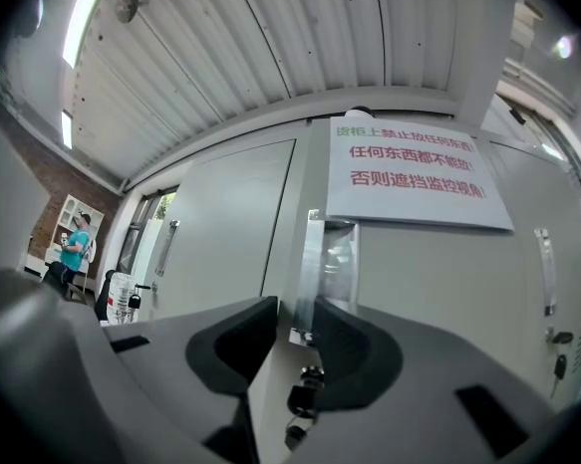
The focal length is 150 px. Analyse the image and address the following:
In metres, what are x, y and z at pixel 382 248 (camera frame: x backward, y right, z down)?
(-0.122, 0.082, 0.015)

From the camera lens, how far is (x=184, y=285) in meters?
0.185

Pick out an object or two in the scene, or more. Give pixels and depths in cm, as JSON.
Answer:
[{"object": "grey steel locker door", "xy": [422, 288], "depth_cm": 10.3}, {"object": "white paper notice", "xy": [417, 173], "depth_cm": 12.0}]

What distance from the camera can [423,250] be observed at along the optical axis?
110 mm

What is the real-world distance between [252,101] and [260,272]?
148.6 cm

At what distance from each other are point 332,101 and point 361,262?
114.2cm

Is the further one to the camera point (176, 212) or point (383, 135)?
point (176, 212)

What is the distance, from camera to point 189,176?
298mm

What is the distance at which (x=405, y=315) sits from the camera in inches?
3.97

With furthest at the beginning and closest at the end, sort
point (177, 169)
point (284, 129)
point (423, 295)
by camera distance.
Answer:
point (177, 169)
point (284, 129)
point (423, 295)

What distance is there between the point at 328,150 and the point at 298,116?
108.8 cm

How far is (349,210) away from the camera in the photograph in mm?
134

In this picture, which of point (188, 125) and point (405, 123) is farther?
point (188, 125)

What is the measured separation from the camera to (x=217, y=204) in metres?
0.218

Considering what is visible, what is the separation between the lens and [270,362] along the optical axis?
0.394ft

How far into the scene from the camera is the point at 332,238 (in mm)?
133

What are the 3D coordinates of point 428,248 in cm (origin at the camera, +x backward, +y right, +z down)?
(-10.6, 12.2, 1.6)

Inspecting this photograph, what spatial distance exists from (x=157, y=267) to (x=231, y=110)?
4.966 ft
